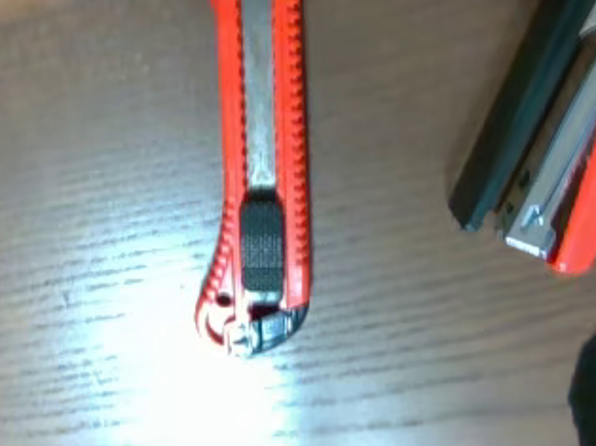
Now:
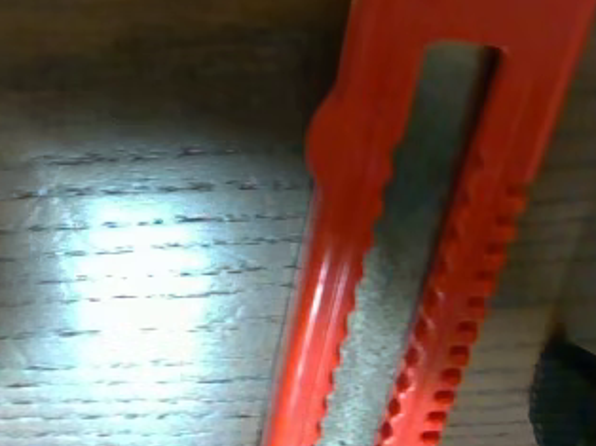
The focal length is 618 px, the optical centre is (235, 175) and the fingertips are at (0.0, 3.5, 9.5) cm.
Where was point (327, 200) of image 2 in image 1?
[218, 15]
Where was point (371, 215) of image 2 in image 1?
[234, 17]
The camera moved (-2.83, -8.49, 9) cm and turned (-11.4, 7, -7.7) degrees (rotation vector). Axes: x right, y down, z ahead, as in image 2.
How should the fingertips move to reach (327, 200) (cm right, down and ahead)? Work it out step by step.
Match in image 1: (218, 15)
Lens distortion: small
With the camera's turn undone = (218, 15) rotated by (11.4, -7, 7.7) degrees = (170, -134)
Parallax in y = -134 - 200 = -334 px
Pixels from centre = -134 - 175 = -309 px
Depth = (focal length × move down - pixels from centre × move ahead) / parallax = (618 × (-8.49) - (-309) × 9) / (-334) = (-5246.82 - (-2781)) / (-334) = -2465.82 / (-334) = 7.4 cm
Right of the camera = (x - centre x) × depth / focal length = (327 - 235) × 7.4 / 618 = 1.1 cm
Down from the camera = (y - centre y) × depth / focal length = (200 - 175) × 7.4 / 618 = 0.3 cm
From the fingertips = (right, down, depth) - fingertips = (1.1, 0.3, 7.4) - (0.0, 3.5, 9.5) = (1.1, -3.2, -2.1) cm
Between the fingers? no
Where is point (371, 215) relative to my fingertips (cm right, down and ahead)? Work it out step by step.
Match in image 1: (234, 17)
Lens distortion: small
With the camera's turn undone = (234, 17) rotated by (11.4, -7, 7.7) degrees = (187, -128)
Parallax in y = -128 - 215 = -343 px
Pixels from centre = -128 - 175 = -303 px
Depth = (focal length × move down - pixels from centre × move ahead) / parallax = (618 × (-8.49) - (-303) × 9) / (-343) = (-5246.82 - (-2727)) / (-343) = -2519.82 / (-343) = 7.3 cm
Right of the camera = (x - centre x) × depth / focal length = (371 - 235) × 7.3 / 618 = 1.6 cm
Down from the camera = (y - centre y) × depth / focal length = (215 - 175) × 7.3 / 618 = 0.5 cm
From the fingertips = (right, down, depth) - fingertips = (1.6, 0.5, 7.3) - (0.0, 3.5, 9.5) = (1.6, -3.0, -2.2) cm
Between the fingers? no
